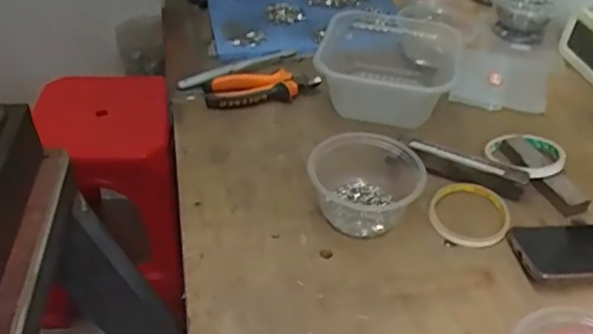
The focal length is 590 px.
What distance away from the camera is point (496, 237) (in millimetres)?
591

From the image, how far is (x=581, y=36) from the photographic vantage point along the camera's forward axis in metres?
0.82

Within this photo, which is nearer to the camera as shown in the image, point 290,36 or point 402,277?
point 402,277

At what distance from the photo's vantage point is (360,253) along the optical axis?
22.71 inches

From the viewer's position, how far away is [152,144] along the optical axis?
3.448 ft

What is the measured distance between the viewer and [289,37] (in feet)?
2.86

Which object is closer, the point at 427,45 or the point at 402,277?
the point at 402,277

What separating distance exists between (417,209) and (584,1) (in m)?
0.49

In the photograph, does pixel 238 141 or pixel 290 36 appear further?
pixel 290 36

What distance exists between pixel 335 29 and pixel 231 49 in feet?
0.50

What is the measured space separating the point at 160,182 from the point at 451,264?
0.66m

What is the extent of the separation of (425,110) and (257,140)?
0.678 ft

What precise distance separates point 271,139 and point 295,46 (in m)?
0.20

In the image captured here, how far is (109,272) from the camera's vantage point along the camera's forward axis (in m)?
0.86

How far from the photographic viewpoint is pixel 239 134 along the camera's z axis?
693mm

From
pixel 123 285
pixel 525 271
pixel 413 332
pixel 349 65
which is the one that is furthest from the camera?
pixel 123 285

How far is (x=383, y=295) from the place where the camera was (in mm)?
540

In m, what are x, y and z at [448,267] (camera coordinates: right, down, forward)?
(0.146, 0.096, 0.563)

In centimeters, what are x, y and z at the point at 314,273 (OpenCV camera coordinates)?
(1.7, 10.0, 55.4)

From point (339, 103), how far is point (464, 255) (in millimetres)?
241

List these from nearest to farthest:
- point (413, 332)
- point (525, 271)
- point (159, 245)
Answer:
point (413, 332) → point (525, 271) → point (159, 245)

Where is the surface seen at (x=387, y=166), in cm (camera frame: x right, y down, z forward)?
(9.9, -0.1, 63.9)

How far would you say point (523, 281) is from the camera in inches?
21.85
